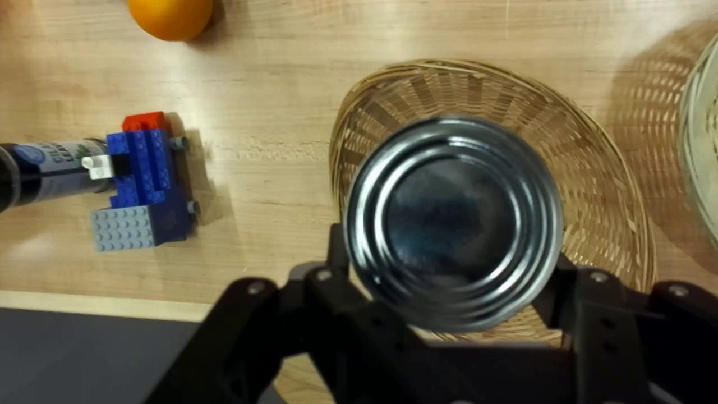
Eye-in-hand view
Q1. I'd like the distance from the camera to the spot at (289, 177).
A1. About 13.9 in.

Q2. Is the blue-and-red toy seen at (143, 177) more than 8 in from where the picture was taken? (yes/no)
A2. yes

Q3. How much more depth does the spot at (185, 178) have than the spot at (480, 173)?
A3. Just about 9.7 in.

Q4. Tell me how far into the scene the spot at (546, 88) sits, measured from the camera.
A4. Depth: 9.6 in.

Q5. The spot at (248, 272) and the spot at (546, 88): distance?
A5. ~11.1 in

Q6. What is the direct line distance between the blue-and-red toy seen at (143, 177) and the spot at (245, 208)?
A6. Somewhere around 3.3 in.

